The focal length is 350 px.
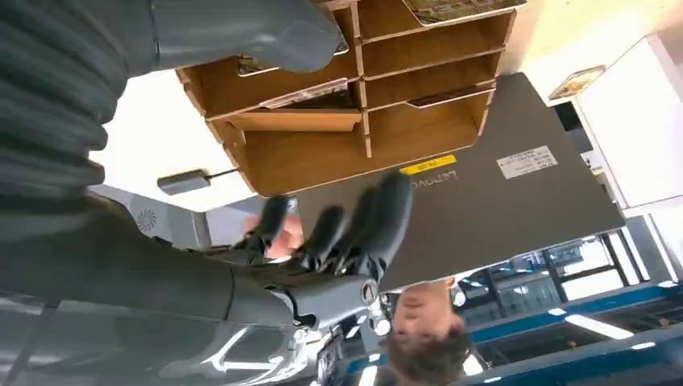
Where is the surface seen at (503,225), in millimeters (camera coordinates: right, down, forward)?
(189, 35, 406)

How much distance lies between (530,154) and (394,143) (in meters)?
0.24

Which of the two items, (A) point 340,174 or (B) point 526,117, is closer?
(A) point 340,174

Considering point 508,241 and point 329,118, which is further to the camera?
point 508,241

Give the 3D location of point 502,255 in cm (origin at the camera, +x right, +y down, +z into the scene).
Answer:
(18.1, 6.7, 39.1)

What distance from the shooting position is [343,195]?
46.1 cm

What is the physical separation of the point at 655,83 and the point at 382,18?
53.1 cm

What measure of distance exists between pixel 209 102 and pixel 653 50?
2.023 ft

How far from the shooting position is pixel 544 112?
1.517 feet

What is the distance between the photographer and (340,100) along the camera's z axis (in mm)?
251

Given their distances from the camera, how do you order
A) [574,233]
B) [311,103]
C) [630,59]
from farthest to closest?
[630,59] → [574,233] → [311,103]

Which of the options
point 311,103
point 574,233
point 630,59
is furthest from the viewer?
point 630,59

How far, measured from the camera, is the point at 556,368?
3710 millimetres

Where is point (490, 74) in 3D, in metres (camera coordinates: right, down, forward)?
(0.108, -0.088, 0.252)

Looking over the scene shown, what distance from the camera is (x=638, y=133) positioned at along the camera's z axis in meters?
0.56

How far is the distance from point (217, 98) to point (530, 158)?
1.257 ft

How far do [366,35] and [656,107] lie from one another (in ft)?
1.81

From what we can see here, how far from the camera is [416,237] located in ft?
1.37

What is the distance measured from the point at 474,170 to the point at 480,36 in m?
0.23

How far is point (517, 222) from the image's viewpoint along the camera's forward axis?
0.41m

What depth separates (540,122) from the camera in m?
0.46

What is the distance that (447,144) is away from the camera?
11.56 inches

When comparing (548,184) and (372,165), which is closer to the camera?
(372,165)
